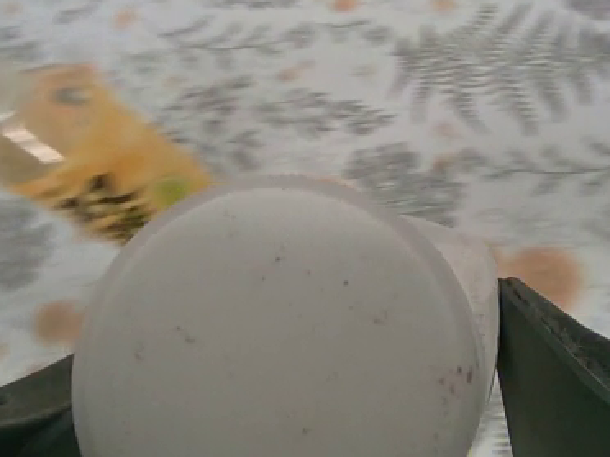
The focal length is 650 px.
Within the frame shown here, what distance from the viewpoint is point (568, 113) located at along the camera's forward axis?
0.377 m

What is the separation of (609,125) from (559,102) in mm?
33

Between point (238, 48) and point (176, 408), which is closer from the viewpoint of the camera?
point (176, 408)

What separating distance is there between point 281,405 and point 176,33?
0.498m

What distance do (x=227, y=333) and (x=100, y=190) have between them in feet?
0.793

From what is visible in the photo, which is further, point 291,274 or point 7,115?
point 7,115

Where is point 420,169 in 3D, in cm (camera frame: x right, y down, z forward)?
(7.3, -3.7, 40.2)

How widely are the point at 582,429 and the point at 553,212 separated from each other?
296 mm

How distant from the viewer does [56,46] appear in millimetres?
577

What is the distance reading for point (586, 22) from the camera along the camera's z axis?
392 mm

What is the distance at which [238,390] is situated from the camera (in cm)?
7.2

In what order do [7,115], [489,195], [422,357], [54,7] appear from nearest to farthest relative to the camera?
[422,357] < [7,115] < [489,195] < [54,7]

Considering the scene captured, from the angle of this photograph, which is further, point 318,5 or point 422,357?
point 318,5

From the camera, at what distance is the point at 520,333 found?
0.121 meters

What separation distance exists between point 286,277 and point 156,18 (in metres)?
0.515

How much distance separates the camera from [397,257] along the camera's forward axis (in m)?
0.072

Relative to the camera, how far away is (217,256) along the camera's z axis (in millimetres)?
75

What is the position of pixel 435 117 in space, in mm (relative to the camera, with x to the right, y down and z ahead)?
(85, -72, 411)

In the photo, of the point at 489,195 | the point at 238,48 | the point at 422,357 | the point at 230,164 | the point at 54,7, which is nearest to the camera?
the point at 422,357

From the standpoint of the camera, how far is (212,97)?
488 millimetres

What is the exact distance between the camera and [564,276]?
1.133 ft

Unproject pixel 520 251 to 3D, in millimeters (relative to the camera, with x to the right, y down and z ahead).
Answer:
(124, 13, 360)
